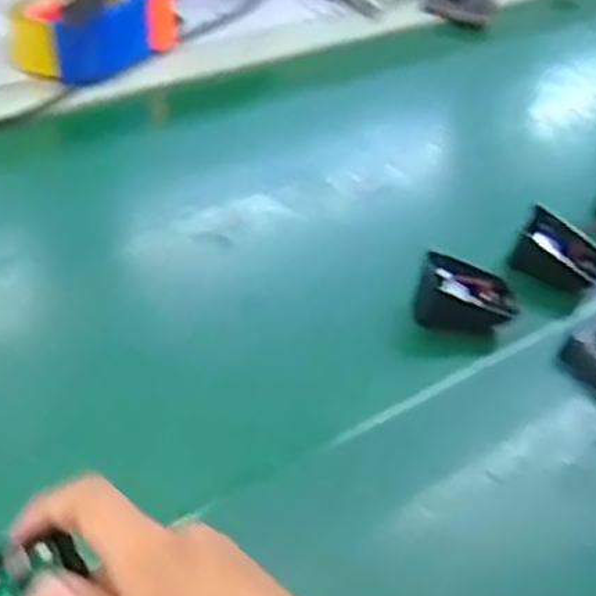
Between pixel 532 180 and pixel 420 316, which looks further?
pixel 532 180

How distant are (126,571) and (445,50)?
0.778 meters

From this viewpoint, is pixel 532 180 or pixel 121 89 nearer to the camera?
pixel 121 89

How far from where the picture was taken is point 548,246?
658mm

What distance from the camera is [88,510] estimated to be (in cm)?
32.5

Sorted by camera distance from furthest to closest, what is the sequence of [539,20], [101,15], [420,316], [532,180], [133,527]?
[532,180] > [539,20] > [101,15] > [420,316] > [133,527]

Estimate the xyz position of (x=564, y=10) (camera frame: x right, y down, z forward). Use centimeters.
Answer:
(33.1, -35.8, 108.8)

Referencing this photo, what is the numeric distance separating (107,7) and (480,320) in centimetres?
46.1

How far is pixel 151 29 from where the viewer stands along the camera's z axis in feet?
2.643

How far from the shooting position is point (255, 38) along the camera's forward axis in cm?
89.4

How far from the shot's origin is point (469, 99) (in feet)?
3.485

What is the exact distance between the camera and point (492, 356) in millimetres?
599

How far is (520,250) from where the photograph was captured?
649mm

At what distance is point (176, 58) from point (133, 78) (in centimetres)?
4.8

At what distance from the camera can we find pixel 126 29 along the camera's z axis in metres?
0.798

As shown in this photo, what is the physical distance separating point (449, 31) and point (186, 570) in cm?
78.3

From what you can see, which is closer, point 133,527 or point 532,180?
point 133,527

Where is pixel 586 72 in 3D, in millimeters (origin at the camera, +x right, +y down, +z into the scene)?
(369, -290, 1130)

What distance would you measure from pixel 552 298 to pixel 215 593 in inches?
16.55

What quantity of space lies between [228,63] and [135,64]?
0.113 m

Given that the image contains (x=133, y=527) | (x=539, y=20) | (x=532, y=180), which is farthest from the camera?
(x=532, y=180)

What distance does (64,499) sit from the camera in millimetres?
331

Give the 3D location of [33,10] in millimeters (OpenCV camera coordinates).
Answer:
(-244, -266, 768)
